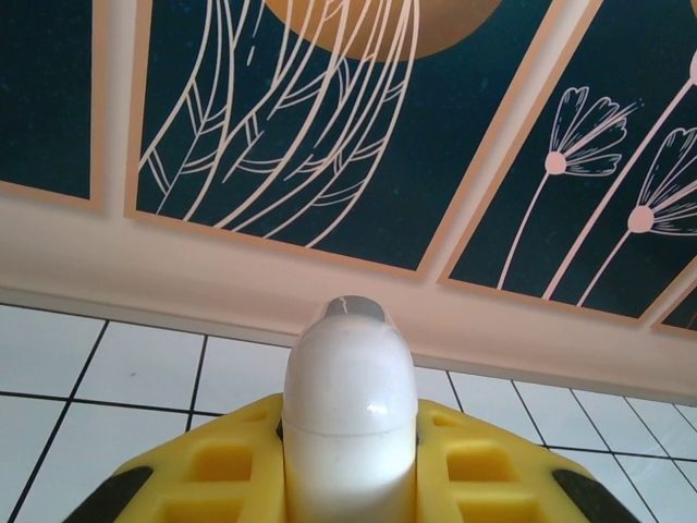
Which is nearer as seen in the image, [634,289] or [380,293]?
[380,293]

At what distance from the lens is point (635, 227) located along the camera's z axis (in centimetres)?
50.7

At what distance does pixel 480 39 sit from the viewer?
36.9 cm

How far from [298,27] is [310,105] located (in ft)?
0.20

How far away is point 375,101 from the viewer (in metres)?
0.39

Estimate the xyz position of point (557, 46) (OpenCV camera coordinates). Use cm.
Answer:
(18.8, -19.4, 38.0)

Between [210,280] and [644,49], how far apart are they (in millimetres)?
483

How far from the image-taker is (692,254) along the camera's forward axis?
54.3 cm

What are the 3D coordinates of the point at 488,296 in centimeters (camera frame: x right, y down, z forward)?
(17.9, 4.2, 54.4)

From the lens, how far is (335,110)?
0.39m

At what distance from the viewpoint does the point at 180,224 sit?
43.8 cm

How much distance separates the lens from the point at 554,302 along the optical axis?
56.3 centimetres

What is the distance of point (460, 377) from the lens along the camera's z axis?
0.55 metres

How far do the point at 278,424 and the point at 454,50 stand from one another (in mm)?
380

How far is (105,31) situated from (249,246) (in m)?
0.23

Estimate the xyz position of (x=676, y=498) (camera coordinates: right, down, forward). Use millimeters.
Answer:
(388, 275, 502)

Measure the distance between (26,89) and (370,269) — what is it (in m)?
0.36

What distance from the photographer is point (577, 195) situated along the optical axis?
0.47 metres

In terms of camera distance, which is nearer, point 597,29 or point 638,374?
point 597,29

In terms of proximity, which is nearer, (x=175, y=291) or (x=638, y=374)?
(x=175, y=291)

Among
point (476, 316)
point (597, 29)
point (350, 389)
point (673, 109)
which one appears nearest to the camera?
point (350, 389)

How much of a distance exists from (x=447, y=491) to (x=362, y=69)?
14.62 inches

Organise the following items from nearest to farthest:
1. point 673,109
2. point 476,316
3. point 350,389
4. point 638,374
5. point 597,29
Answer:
point 350,389
point 597,29
point 673,109
point 476,316
point 638,374
